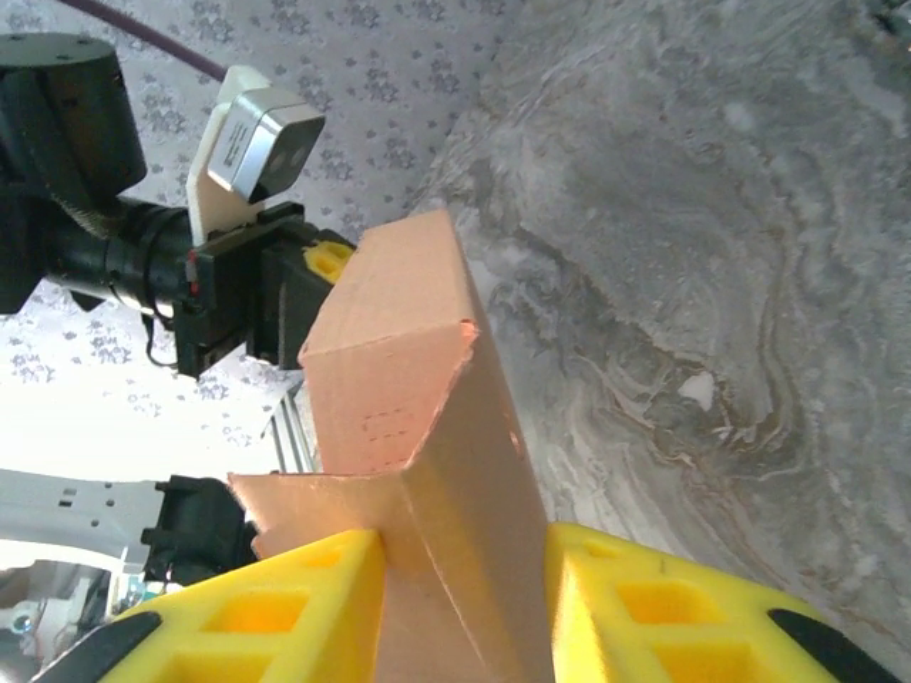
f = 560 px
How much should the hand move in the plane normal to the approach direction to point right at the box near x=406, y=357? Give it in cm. 1.1 cm left and 2.1 cm up in the tool frame.
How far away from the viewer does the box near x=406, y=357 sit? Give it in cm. Depth: 11.2 cm.
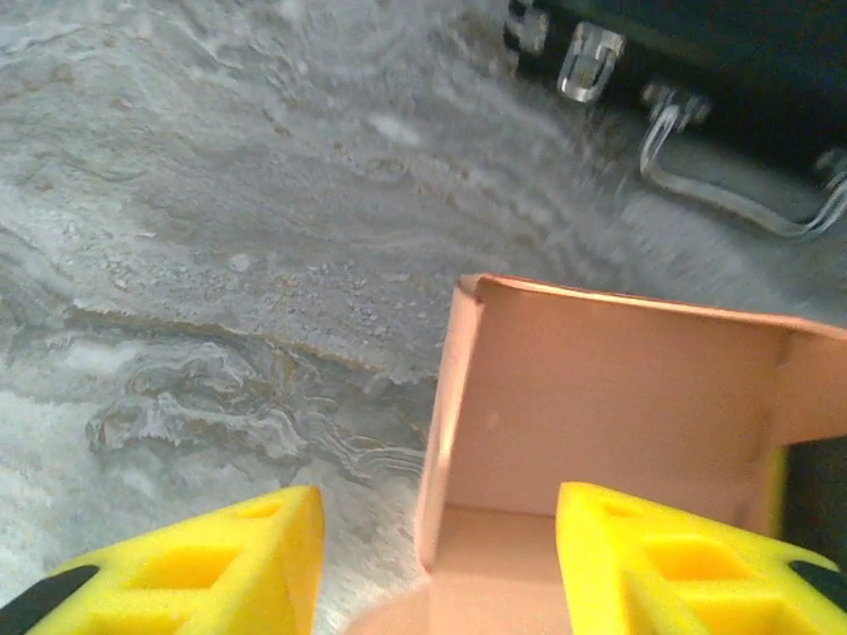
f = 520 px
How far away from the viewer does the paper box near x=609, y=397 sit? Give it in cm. Depth: 22.7 cm.
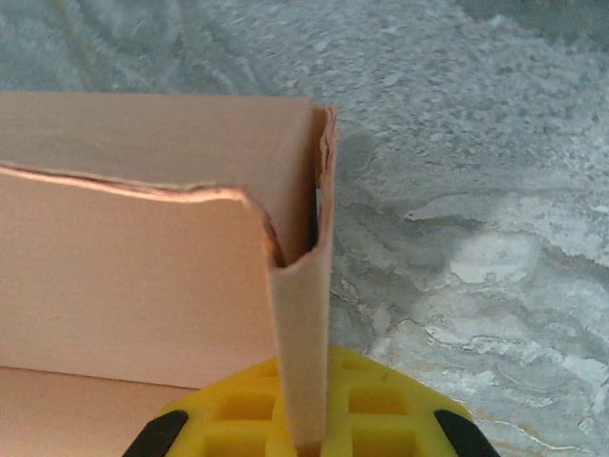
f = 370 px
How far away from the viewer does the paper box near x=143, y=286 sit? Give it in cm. Depth: 10.4 cm.
